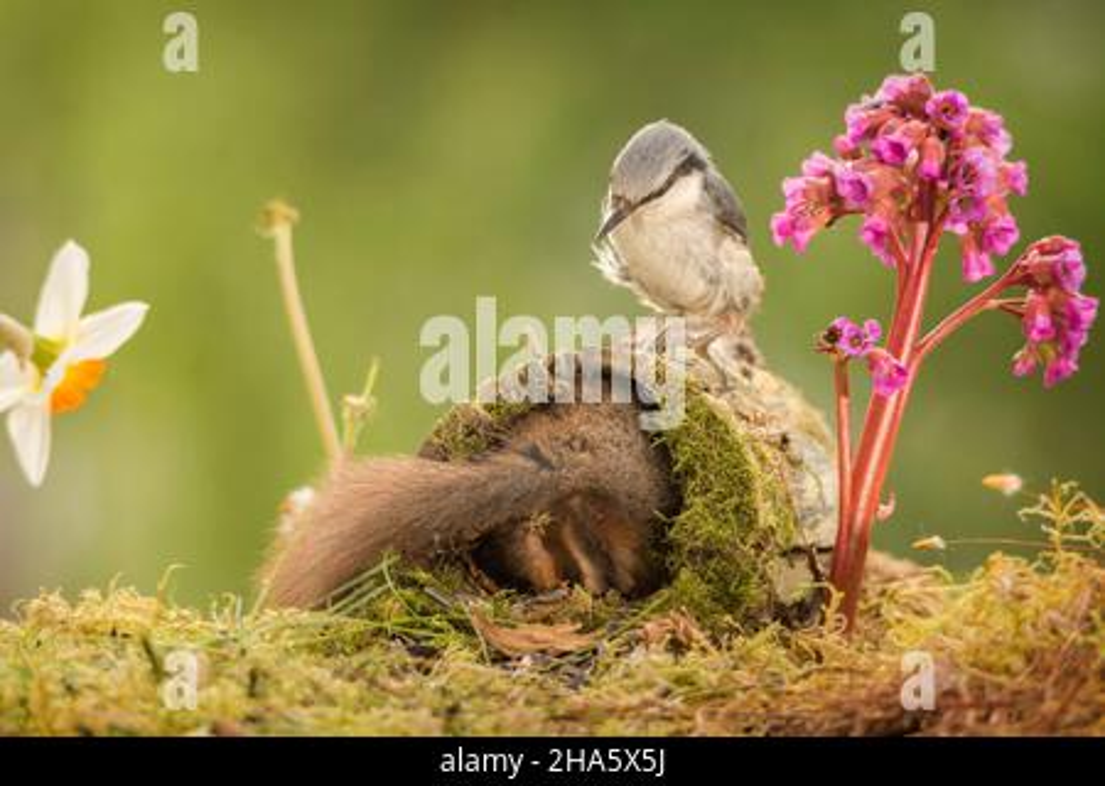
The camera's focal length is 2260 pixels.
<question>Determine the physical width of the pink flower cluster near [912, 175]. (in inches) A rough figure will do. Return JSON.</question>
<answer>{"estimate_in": 4}</answer>
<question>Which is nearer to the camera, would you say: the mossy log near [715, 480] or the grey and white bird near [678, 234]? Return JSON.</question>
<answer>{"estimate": "mossy log"}</answer>
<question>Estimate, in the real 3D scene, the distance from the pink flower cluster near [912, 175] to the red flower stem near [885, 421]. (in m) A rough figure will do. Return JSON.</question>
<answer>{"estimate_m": 0.11}</answer>
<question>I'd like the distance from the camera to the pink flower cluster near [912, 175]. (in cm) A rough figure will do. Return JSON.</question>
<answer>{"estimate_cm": 92}</answer>
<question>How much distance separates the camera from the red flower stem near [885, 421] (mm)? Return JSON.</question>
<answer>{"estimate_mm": 956}</answer>
